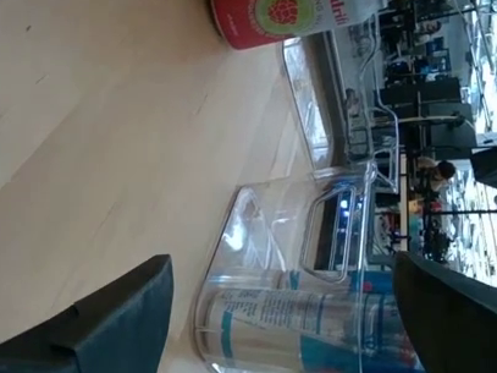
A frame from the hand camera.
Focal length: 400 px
The remaining forward travel before the fingers are even with the can at pixel (263, 15) is 8 inches.
